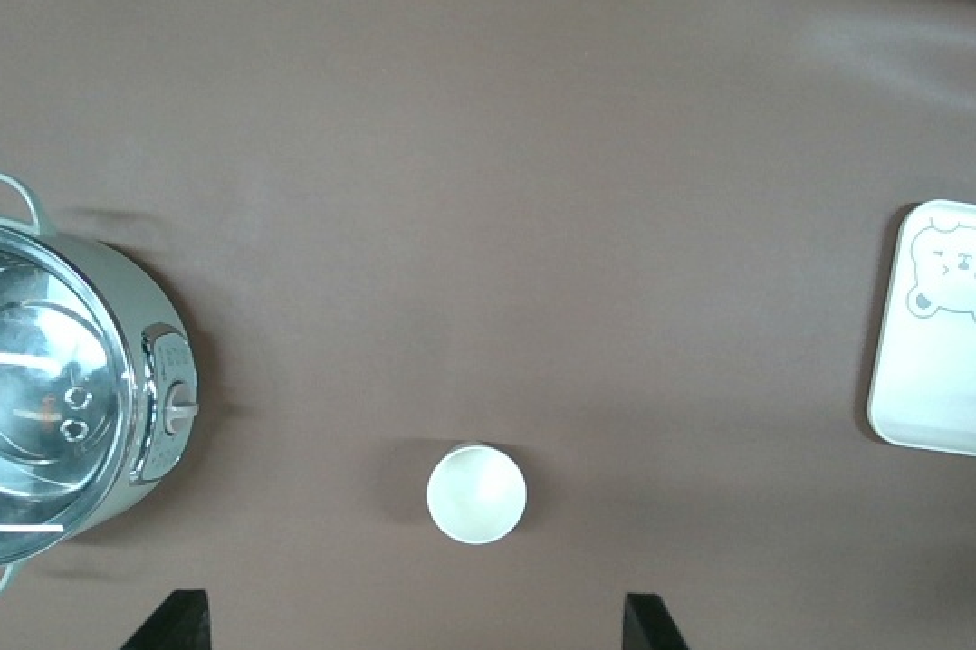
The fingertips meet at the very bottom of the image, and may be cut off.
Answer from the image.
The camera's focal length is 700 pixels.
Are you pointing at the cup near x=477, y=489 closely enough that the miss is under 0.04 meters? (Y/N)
N

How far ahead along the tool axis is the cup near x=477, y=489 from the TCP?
38.5 centimeters

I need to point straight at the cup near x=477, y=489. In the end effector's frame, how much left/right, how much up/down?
2.3 centimeters right and 6.9 centimeters down

